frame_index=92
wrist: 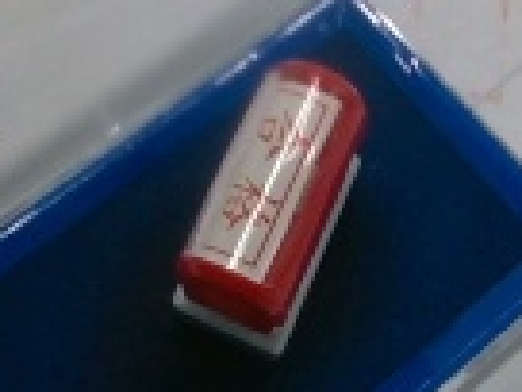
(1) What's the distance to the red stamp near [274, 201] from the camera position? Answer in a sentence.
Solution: The scene depth at the red stamp near [274, 201] is 15.3 centimeters.
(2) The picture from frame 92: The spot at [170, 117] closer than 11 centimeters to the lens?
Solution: Nope
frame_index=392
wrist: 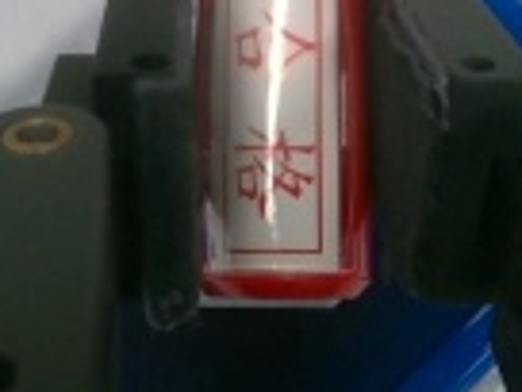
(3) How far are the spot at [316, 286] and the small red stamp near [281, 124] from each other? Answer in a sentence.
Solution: The estimated distance from the small red stamp near [281, 124] to the spot at [316, 286] is 2.0 centimeters.
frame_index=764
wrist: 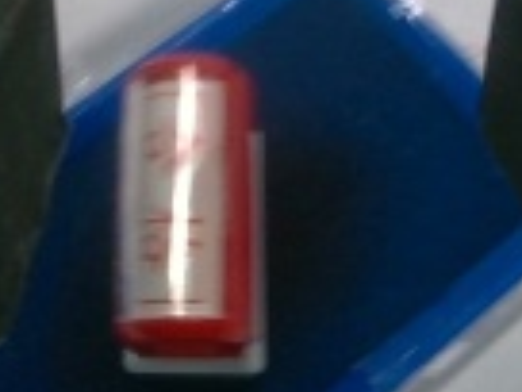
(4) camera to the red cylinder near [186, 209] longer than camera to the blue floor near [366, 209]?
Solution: Nope
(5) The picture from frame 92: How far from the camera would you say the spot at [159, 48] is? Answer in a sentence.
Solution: The spot at [159, 48] lies at roughly 21.1 centimeters from the camera.
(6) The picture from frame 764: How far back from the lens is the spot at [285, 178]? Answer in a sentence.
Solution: In camera coordinates, the spot at [285, 178] has a depth of 16.9 centimeters.
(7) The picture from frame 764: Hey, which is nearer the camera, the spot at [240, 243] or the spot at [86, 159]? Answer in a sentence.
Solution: From the camera's viewpoint, the closer of the spot at [240, 243] and the spot at [86, 159] is the spot at [240, 243].
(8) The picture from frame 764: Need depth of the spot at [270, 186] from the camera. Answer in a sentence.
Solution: The estimated depth of the spot at [270, 186] from the camera is 16.9 centimeters.
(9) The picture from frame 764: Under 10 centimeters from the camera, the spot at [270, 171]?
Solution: Nope
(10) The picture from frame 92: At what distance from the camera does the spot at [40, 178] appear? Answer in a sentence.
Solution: From the lens, the spot at [40, 178] is about 20.1 centimeters away.
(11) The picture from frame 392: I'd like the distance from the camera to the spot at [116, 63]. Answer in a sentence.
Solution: Along the camera's viewing axis, the spot at [116, 63] is 8.6 centimeters out.
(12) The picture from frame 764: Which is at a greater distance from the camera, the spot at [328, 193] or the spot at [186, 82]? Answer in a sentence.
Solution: Of the pair the spot at [328, 193] and the spot at [186, 82], the one farther out is the spot at [328, 193].
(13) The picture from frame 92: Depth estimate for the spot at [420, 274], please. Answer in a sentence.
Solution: Looking through the camera, the spot at [420, 274] is about 18.2 centimeters away.
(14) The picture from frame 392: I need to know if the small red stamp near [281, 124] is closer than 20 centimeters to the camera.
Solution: Yep
